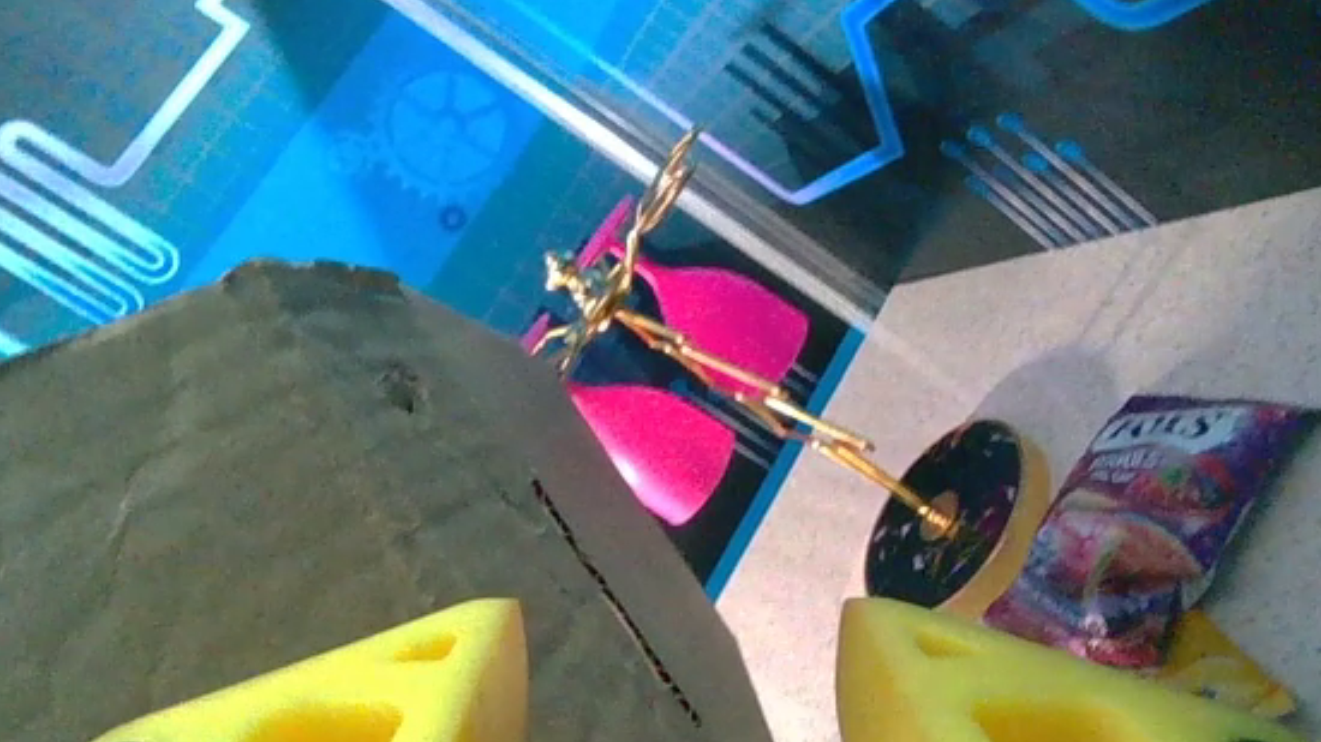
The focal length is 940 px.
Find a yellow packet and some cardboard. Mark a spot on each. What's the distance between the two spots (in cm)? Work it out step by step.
Yellow packet: at (1204, 663), depth: about 39.7 cm
Cardboard: at (195, 495), depth: about 11.1 cm
Offset across the image: about 31.6 cm
Depth offset = 39.7 - 11.1 = 28.6 cm
Distance = sqrt(offset across the image^2 + depth offset^2) = sqrt(31.6^2 + 28.6^2) = 42.6 cm
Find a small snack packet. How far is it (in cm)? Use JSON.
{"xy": [1151, 503], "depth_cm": 43.9}
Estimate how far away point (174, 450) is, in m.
0.11
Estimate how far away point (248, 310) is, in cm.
12.6
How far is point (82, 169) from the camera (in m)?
0.88
